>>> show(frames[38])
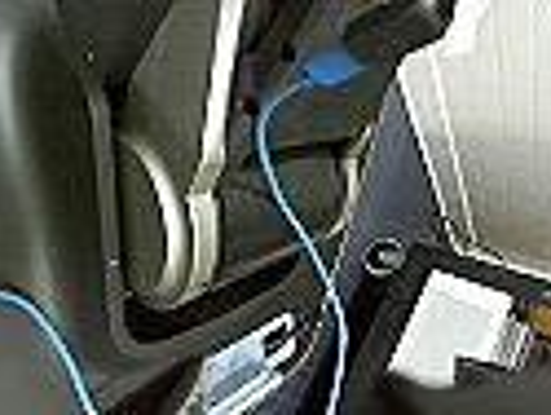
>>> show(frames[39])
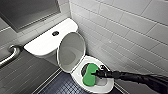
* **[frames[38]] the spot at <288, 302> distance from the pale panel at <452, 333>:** 0.844 m
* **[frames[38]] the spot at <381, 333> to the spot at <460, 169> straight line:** 0.712 m
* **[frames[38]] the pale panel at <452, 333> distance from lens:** 1.094 m
